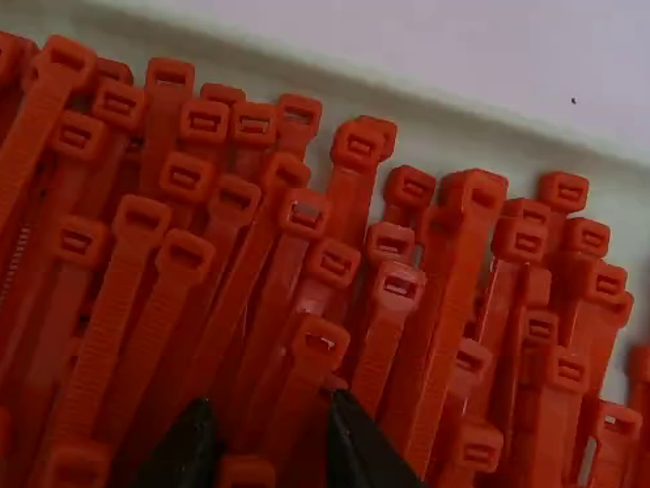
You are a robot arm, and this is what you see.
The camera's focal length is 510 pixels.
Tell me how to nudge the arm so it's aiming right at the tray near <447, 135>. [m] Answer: right 0.039 metres, up 0.043 metres
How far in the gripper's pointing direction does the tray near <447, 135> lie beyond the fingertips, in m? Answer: 0.039 metres
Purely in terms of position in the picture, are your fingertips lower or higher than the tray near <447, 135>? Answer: lower
